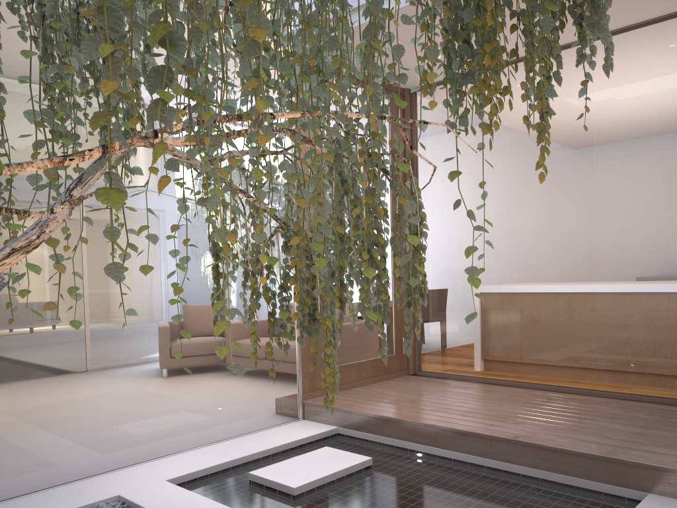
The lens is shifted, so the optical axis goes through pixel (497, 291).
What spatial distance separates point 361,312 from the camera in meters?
1.43

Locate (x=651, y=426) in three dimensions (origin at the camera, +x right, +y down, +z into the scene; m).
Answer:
(0.88, 0.75, 3.06)

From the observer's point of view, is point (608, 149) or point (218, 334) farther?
point (608, 149)

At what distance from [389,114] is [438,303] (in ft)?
10.5

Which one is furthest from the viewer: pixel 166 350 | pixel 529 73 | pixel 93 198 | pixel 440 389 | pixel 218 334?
pixel 440 389

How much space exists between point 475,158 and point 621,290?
161 centimetres

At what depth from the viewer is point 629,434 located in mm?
2932

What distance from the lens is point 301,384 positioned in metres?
3.96

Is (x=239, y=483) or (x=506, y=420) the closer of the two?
(x=239, y=483)

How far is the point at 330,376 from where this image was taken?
61.8 inches

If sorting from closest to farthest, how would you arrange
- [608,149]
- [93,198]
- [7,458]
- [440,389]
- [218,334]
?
[218,334] → [7,458] → [93,198] → [608,149] → [440,389]

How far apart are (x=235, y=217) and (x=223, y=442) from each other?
2.35m

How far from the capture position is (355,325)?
6.29 feet

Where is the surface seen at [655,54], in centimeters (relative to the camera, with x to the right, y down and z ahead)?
(100, -151, 355)

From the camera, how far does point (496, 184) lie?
14.1 ft

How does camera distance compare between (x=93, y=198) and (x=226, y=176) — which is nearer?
(x=226, y=176)

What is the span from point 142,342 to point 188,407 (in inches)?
19.0

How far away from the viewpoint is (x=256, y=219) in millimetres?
1704

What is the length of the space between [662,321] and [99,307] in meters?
3.25

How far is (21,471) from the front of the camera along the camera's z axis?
269cm

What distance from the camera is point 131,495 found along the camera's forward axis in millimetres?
2668

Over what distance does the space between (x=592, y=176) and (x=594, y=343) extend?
1.16 metres

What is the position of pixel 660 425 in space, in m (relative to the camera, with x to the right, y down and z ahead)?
(0.93, 0.74, 3.09)
